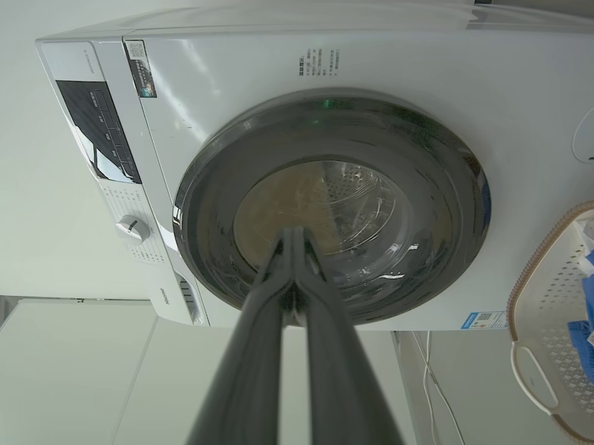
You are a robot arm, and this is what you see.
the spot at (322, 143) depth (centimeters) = 39
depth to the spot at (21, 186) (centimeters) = 117
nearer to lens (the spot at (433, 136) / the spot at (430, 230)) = spot at (433, 136)
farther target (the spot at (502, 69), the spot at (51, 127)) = spot at (51, 127)
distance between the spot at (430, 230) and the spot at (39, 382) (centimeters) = 171
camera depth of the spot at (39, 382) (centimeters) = 128
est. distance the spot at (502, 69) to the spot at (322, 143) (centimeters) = 23
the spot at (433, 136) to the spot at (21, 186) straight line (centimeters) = 150
